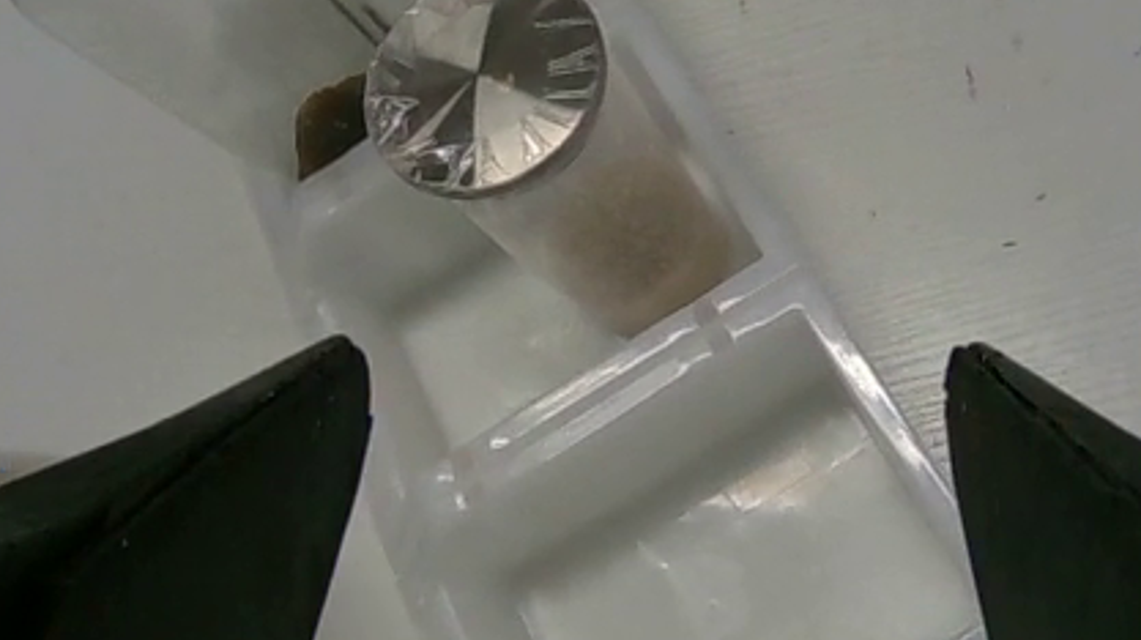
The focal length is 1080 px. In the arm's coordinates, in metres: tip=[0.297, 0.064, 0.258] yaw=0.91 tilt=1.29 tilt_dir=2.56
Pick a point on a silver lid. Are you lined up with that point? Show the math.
Silver lid: pixel (485, 80)
Where the gripper would land if it went straight down: (877, 561)
Error right in the picture ≈ -0.078 m
Error up in the picture ≈ 0.108 m
Picture right, in the arm's axes = (cos(yaw), sin(yaw)) = (cos(0.91), sin(0.91)) = (0.614, 0.790)
Picture up, in the arm's axes = (-sin(yaw), cos(yaw)) = (-0.790, 0.614)
Move = error right · picture right + error up · picture up = -0.078 · (0.614, 0.790) + 0.108 · (-0.790, 0.614) = (-0.133, 0.005) m
Goal = tip + move = (0.297, 0.064) + (-0.133, 0.005) = (0.164, 0.069) m
Length of the move = √((-0.133)² + 0.005²) = 0.133 m
Lined up (within 0.02 m)? 0.133 ≥ 0.02, so no
